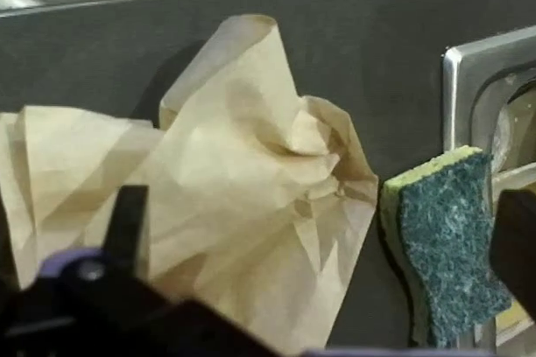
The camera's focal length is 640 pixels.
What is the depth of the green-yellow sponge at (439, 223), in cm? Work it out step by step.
Actual size ≈ 10.9 cm
Edge pixels: (430, 160), (457, 335)
Apparent size = sqrt((457 - 430)^2 + (335 - 160)^2) = 177 px
Depth = focal length * actual size / apparent size = 640 * 10.9 / 177 = 39.4 cm
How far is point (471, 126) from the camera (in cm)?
39.6
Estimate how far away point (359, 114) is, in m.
0.357
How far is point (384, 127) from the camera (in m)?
0.366
